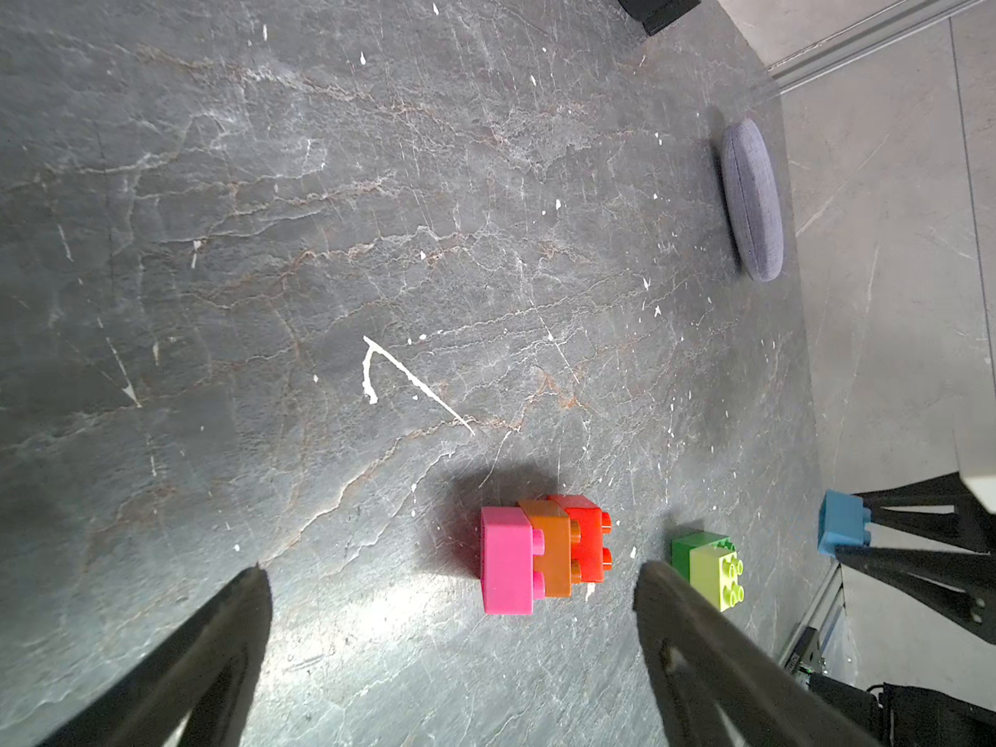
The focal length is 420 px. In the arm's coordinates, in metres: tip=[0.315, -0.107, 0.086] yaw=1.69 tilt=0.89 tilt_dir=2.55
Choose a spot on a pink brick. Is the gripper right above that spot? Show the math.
Pink brick: pixel (512, 540)
Going straight down, the gripper lands at: (329, 534)
Offset right in the image ≈ 0.063 m
Offset up in the image ≈ -0.006 m
Image right, in the arm's axes = (cos(yaw), sin(yaw)) = (cos(1.69), sin(1.69)) = (-0.119, 0.993)
Image up, in the arm's axes = (-sin(yaw), cos(yaw)) = (-0.993, -0.119)
Move = offset right × image right + offset up × image up = 0.063 × (-0.119, 0.993) + (-0.006) × (-0.993, -0.119) = (-0.002, 0.063) m
Goal = tip + move = (0.315, -0.107) + (-0.002, 0.063) = (0.313, -0.044) m
Distance to move = √((-0.002)² + 0.063²) = 0.063 m
Lined up (within 0.02 m)? 0.063 ≥ 0.02, so no
